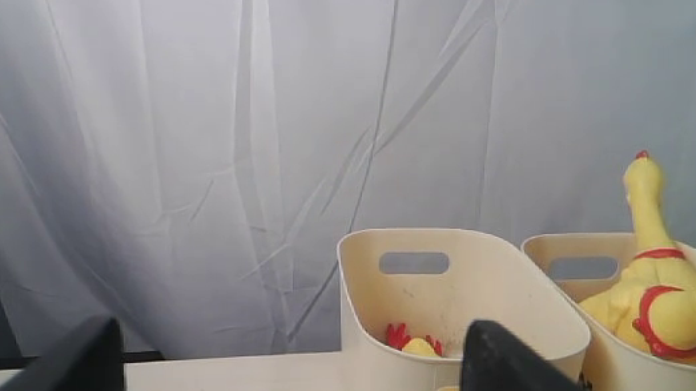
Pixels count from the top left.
Prompt: what sideways move puts the gripper in line with the long yellow rubber chicken near x=658, y=307 in inches?
Response: For the long yellow rubber chicken near x=658, y=307: 10.1 inches right.

Prompt: would 24 inches of forward travel leave the gripper short of the long yellow rubber chicken near x=658, y=307
(Y/N)
Response: N

